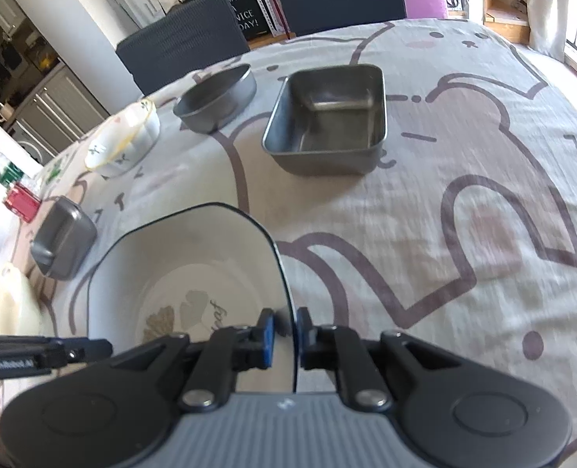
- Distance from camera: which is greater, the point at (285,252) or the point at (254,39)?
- the point at (254,39)
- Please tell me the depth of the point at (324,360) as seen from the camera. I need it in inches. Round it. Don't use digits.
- four inches
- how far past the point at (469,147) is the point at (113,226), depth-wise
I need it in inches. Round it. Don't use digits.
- four inches
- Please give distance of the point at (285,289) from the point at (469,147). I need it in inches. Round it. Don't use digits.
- nine inches
